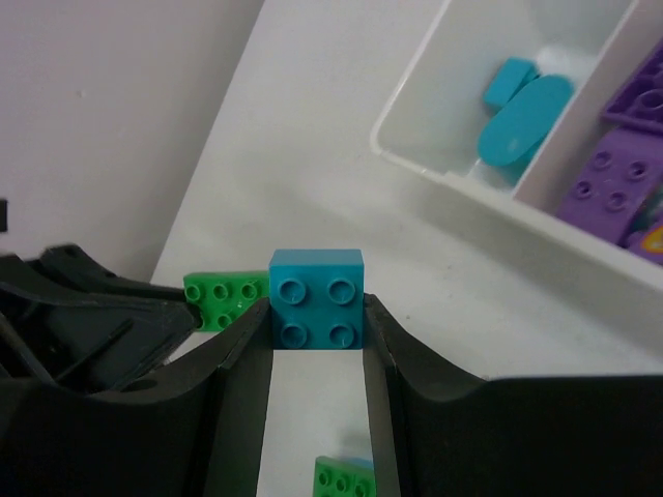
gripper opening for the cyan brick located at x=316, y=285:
3 centimeters
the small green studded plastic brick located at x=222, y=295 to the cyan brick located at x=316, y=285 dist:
9 centimeters
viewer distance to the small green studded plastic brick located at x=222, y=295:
21 centimeters
